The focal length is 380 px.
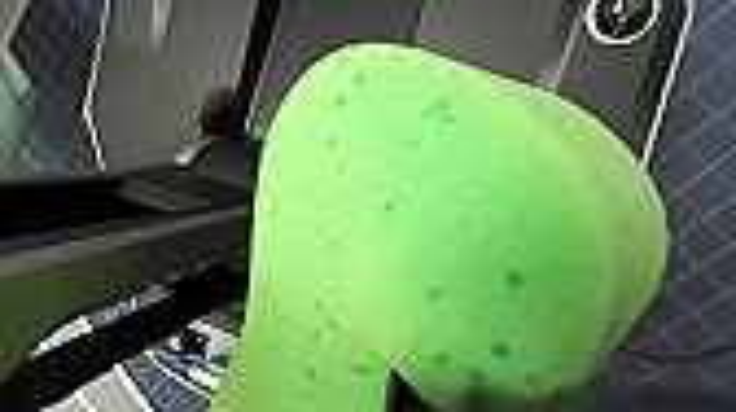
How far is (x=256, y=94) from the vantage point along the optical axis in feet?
1.549

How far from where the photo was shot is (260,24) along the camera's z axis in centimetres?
45.7

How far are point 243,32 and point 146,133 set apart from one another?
178 millimetres

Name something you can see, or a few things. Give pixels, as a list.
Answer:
- dark blue tiled floor [703, 230]
- sponge [440, 243]

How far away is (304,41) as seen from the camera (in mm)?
460

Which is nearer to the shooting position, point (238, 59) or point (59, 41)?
point (238, 59)

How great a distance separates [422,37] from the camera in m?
0.383

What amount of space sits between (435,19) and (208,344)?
442 mm

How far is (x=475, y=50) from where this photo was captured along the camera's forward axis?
368 millimetres

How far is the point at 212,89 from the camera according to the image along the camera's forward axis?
45.8cm

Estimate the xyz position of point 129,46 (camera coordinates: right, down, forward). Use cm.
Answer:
(-29.6, -21.2, 49.3)

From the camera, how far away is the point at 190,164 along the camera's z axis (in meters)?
0.366

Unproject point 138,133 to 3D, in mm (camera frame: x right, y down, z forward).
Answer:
(-282, -97, 489)

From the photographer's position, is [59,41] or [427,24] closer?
[427,24]

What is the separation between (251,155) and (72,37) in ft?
2.725

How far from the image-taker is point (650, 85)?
330 millimetres

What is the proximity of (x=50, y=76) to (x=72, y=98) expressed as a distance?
0.083 meters

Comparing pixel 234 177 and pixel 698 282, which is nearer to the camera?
pixel 234 177
